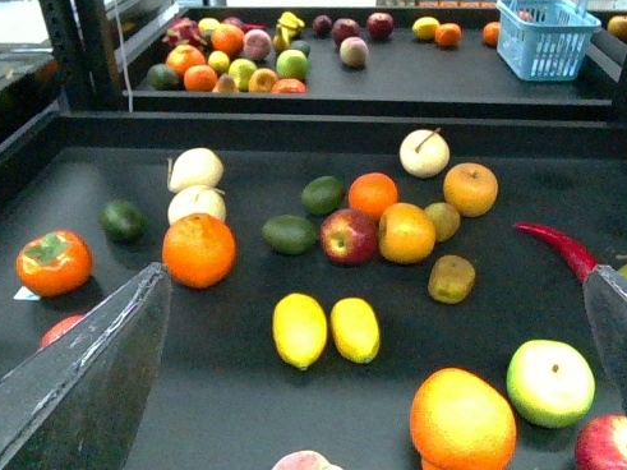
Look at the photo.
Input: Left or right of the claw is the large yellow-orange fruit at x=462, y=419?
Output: right
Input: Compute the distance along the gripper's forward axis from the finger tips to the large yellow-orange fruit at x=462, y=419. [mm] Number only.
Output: 198
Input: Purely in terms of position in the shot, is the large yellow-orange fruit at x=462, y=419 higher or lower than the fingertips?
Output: lower
